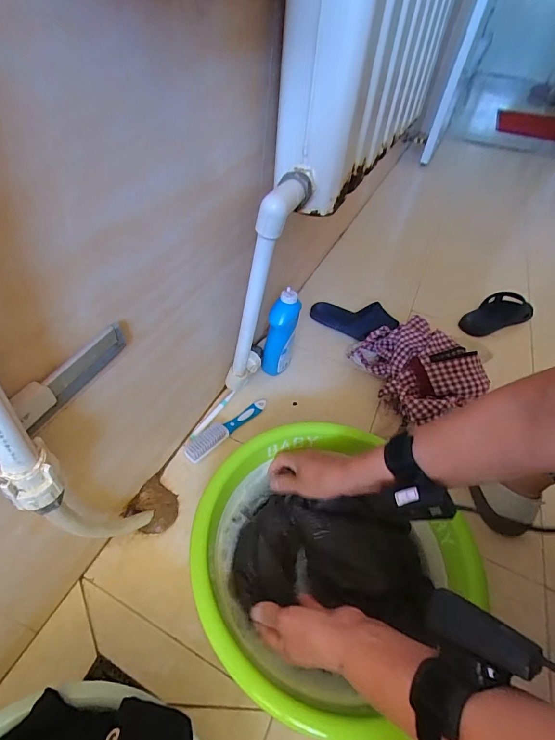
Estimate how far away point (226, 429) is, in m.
0.680
